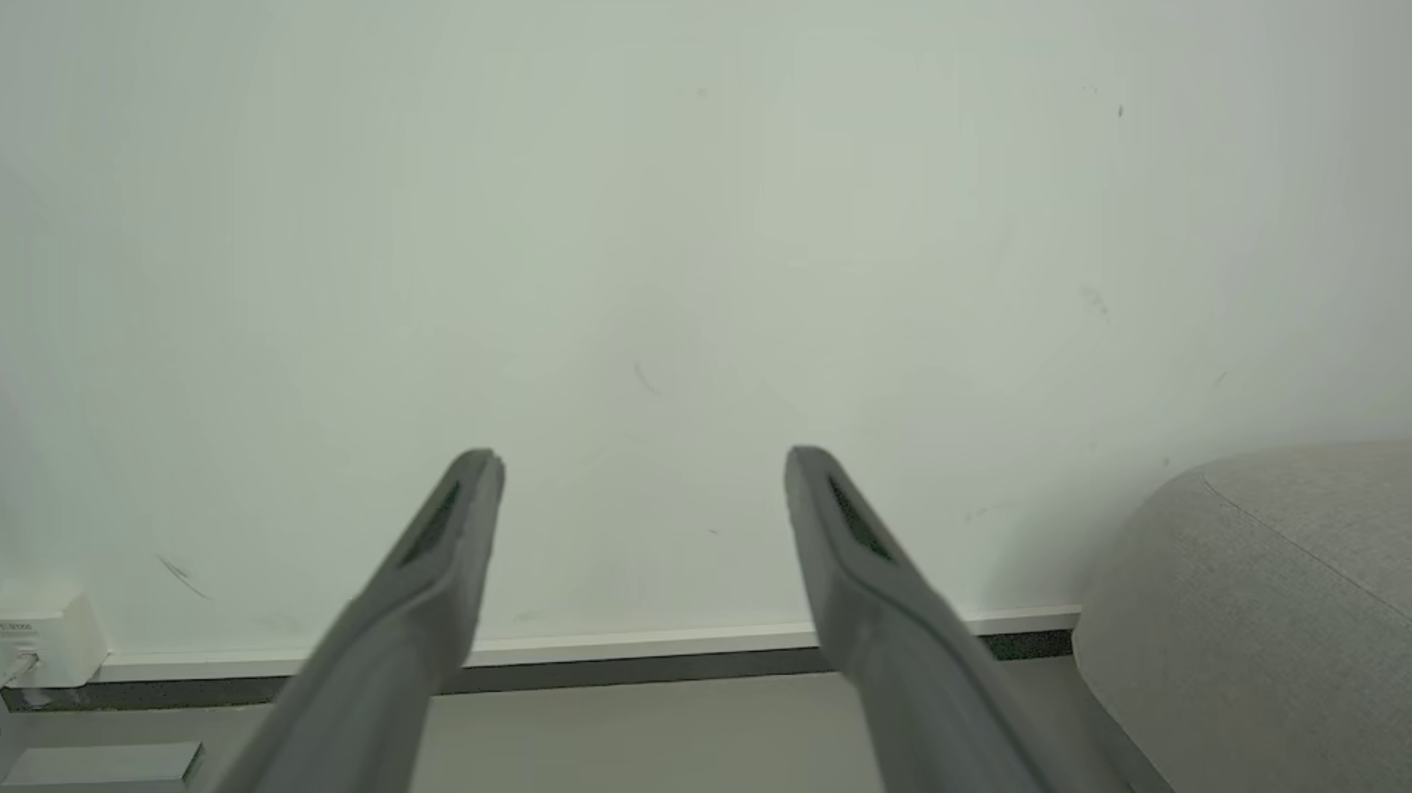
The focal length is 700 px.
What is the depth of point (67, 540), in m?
0.67
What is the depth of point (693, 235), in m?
0.59
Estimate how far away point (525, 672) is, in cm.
77.1
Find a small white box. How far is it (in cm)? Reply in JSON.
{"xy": [39, 632], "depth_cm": 65.4}
